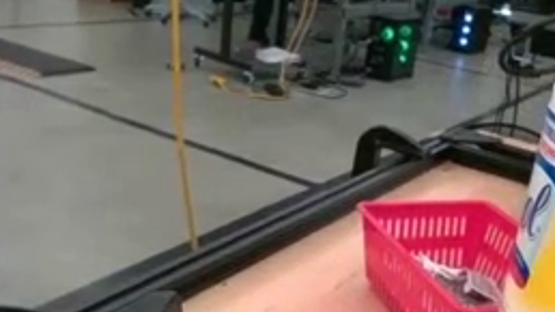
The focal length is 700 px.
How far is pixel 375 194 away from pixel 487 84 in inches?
141.96

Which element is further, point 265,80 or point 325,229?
point 265,80

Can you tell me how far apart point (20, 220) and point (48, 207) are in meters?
0.107

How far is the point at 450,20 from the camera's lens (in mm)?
4619

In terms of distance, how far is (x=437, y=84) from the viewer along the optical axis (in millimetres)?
3933

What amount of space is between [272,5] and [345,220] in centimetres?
345.4

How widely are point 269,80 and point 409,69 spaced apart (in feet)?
3.151

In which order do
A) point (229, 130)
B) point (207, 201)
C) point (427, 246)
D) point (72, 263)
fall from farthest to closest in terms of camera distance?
1. point (229, 130)
2. point (207, 201)
3. point (72, 263)
4. point (427, 246)

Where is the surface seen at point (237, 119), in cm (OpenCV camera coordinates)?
(-16.4, -15.7, 310.1)

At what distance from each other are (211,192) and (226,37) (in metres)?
1.760

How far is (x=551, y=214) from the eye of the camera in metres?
0.281

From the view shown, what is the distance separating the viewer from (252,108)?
10.727 ft

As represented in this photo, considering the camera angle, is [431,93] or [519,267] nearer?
[519,267]

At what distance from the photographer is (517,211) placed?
0.668 metres

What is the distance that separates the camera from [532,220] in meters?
0.295

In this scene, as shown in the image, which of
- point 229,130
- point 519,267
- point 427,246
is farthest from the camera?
point 229,130

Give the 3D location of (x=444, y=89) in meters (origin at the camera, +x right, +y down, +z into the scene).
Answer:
(0.951, -0.377, 3.895)

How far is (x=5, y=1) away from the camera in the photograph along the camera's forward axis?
183.31 inches

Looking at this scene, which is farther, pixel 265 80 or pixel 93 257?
pixel 265 80

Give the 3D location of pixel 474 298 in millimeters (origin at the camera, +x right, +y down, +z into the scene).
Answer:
(133, 96, 455)

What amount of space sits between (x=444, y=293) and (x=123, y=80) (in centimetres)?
319.9

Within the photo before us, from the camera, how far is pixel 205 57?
13.000 ft

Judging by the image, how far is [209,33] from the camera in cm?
454.4
